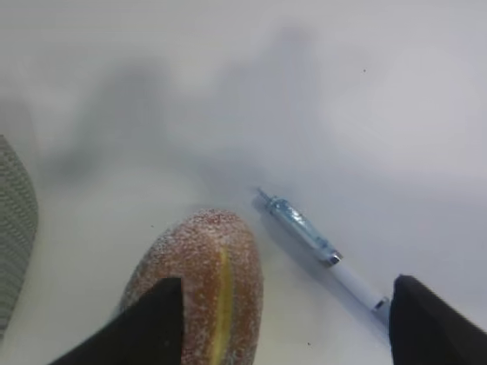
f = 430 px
Told to pick the object farther left in the photo, which should the robot choose: the bread near 212,278 or the pen near 315,242?
Answer:
The bread
Taking x as the pixel column, increasing rightward, which object would argmin over x return: the bread near 212,278 or the pen near 315,242?
Answer:
The bread
